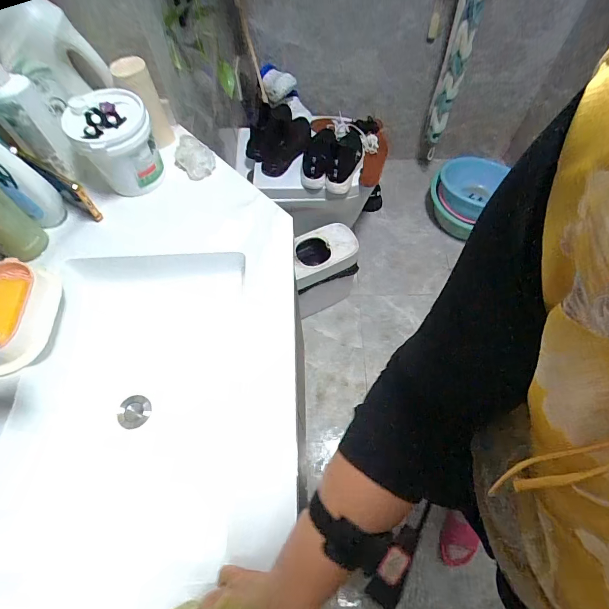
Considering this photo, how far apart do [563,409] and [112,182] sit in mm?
729

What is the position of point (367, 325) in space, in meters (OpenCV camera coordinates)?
(0.254, 0.087, 1.465)

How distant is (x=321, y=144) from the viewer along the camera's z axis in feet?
4.07

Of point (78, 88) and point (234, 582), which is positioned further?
point (78, 88)

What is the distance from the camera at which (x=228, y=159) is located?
1392mm

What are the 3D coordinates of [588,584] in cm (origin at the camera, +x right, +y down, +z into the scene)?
(17.3, 17.0, 21.2)

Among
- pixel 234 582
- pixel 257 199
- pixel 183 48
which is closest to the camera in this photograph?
pixel 234 582

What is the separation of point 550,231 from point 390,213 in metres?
1.60

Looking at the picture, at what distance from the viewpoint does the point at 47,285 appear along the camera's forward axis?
610mm

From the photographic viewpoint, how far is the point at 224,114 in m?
1.22

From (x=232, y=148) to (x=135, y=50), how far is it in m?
0.70

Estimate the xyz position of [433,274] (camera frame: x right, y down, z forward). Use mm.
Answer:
(553, -125, 1563)

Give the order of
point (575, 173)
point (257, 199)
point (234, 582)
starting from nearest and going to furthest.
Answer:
point (575, 173), point (234, 582), point (257, 199)

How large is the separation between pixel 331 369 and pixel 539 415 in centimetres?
119.6

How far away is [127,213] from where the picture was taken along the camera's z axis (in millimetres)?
700

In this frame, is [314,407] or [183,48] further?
[314,407]

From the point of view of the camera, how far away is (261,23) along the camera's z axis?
4.308 ft

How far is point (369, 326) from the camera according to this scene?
1.47 metres

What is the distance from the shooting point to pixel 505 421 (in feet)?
1.02

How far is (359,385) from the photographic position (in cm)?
135.3

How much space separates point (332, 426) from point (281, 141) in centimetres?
96.6

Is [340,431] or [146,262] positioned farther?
[340,431]

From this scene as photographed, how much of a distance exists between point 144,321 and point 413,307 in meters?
1.10
